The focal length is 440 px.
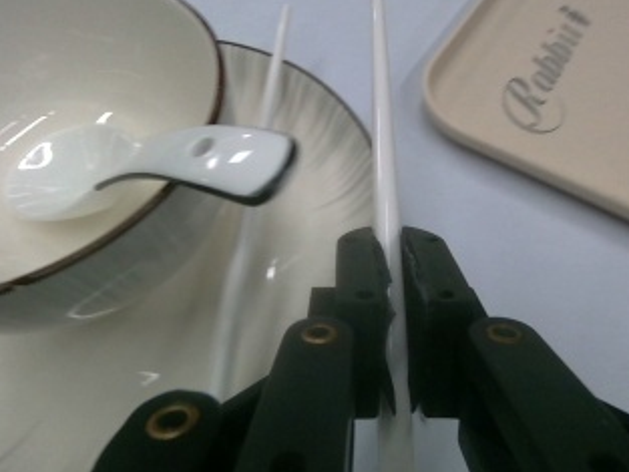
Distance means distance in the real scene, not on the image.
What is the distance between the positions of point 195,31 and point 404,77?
0.395ft

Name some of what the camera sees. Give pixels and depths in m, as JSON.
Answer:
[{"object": "plate", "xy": [322, 147], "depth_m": 0.176}]

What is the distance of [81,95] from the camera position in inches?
6.22

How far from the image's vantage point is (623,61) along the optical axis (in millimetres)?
217

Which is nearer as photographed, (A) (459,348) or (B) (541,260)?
(A) (459,348)

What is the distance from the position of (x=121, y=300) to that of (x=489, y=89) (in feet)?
0.616

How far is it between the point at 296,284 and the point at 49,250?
84 millimetres

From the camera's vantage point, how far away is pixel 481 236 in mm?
173

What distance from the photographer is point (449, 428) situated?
0.438ft

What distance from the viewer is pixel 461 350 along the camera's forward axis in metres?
0.072

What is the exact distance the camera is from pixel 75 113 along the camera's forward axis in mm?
160

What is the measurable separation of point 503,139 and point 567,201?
0.131 feet

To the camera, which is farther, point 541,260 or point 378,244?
point 541,260

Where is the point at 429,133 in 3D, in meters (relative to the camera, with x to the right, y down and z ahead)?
(0.054, -0.048, 0.201)

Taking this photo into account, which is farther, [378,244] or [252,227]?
[252,227]

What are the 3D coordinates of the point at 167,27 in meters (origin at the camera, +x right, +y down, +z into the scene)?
(-0.046, -0.066, 0.141)

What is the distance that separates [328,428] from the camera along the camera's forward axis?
0.051 metres

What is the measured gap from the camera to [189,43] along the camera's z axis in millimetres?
135
